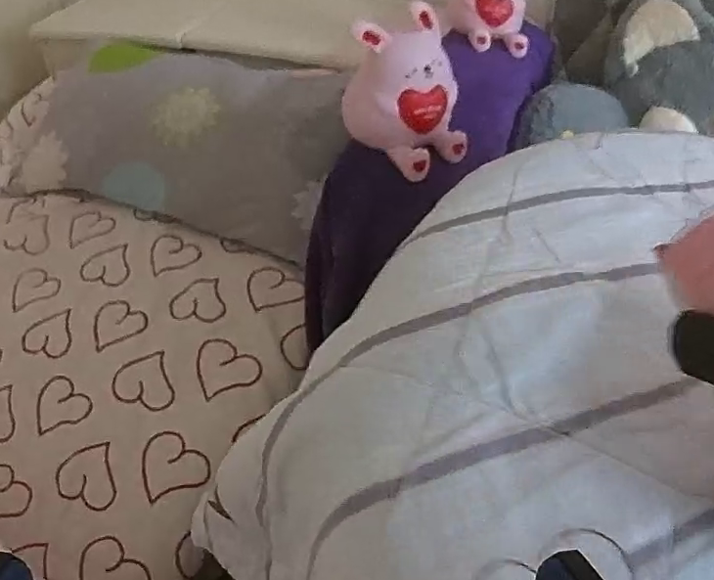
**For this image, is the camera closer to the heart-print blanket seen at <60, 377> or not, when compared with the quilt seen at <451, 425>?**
No

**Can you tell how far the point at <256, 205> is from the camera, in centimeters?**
88.5 centimeters.

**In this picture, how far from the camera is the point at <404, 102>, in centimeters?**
Looks like 55.2 centimeters.

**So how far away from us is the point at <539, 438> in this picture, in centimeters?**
The camera is 21.8 centimeters from the point at <539, 438>.

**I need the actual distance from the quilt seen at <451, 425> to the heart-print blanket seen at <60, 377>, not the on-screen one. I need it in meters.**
My estimate is 0.669 meters.

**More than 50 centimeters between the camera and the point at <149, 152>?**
Yes

